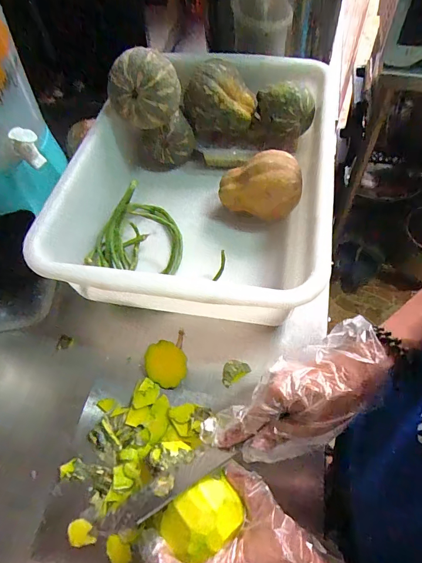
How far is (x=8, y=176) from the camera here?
514mm

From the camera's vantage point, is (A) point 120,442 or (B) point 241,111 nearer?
(A) point 120,442

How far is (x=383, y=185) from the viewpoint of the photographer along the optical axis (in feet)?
4.462

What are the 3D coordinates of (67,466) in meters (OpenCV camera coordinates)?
(-0.164, 0.212, 0.406)

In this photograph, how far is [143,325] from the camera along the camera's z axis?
1.646 feet

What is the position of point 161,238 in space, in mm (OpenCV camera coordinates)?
(-82, -70, 587)

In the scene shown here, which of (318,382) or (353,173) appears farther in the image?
(353,173)

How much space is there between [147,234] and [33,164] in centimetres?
18.5

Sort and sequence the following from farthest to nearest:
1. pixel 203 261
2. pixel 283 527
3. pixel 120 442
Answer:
pixel 203 261 > pixel 120 442 > pixel 283 527

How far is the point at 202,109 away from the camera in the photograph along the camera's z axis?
0.580 metres

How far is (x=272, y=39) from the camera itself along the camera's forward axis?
71.2 centimetres

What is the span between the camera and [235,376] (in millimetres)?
458

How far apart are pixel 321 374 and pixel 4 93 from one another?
0.493m

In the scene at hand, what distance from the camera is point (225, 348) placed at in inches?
19.39

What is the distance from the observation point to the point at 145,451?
0.405 meters

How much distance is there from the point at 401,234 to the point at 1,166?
4.485 feet

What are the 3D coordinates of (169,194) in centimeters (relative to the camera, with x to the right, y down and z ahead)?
(-7.4, -15.4, 63.1)

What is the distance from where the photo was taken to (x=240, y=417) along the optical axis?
330 mm

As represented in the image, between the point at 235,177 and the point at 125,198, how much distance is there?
169mm

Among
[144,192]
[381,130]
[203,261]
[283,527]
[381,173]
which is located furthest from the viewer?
[381,173]

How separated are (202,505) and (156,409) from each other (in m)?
0.148

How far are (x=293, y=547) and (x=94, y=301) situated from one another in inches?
14.76

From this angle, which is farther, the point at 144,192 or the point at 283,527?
the point at 144,192
